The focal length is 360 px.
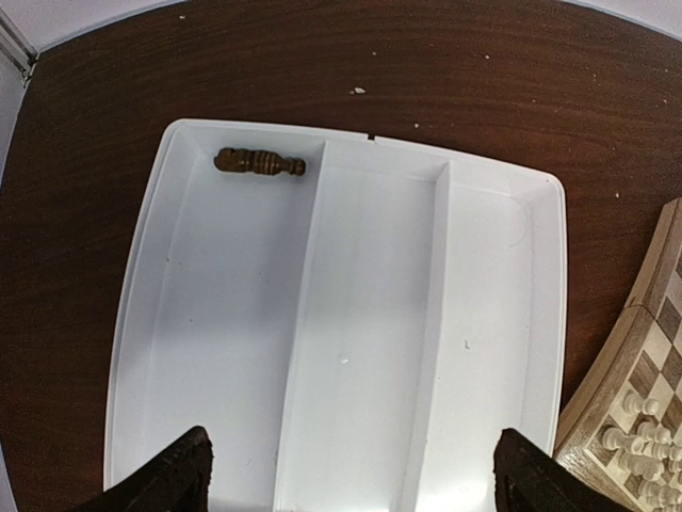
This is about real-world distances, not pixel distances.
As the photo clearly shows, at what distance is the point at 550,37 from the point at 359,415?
426 mm

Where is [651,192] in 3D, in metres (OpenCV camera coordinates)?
(0.306, -0.075, 0.271)

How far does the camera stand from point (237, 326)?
0.220 m

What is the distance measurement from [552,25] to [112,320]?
20.99 inches

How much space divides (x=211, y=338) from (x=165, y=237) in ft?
0.246

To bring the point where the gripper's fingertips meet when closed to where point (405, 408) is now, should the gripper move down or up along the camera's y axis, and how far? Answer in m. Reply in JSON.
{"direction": "down", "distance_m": 0.037}

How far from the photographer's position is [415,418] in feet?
0.698

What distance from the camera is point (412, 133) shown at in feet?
0.859

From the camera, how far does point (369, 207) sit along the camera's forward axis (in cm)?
24.1

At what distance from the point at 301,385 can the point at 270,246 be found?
0.091 meters

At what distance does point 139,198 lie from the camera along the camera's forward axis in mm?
237

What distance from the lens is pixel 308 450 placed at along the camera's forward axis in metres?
0.205

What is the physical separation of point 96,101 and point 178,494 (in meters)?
0.342

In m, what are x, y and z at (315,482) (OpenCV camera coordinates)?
(-0.022, 0.138, 0.201)

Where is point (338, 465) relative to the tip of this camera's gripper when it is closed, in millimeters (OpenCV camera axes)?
(-9, 73, 111)

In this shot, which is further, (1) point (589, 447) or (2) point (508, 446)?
(1) point (589, 447)

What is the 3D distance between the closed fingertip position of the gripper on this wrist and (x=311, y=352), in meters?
0.129

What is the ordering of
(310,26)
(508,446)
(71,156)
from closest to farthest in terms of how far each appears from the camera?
(508,446)
(71,156)
(310,26)

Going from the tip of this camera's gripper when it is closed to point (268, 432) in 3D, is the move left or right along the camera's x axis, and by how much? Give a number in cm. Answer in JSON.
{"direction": "left", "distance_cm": 5.3}

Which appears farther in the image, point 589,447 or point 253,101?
point 253,101

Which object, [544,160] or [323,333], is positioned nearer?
[323,333]

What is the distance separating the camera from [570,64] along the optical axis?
29.9 centimetres

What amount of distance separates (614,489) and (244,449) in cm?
27.4

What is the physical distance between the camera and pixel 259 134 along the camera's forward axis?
22.0 centimetres

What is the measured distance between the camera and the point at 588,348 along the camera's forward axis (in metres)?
0.233

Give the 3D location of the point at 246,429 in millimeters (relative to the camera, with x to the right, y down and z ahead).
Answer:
(-66, 103, 206)

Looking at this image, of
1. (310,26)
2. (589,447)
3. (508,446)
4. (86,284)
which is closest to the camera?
(508,446)
